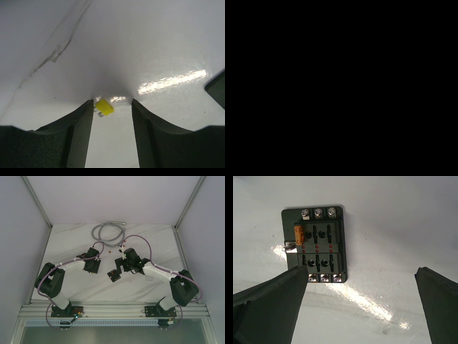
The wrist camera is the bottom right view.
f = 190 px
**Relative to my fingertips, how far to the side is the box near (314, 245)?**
4.7 centimetres left, more or less.

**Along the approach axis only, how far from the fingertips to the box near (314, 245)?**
I'd say 4.8 centimetres.

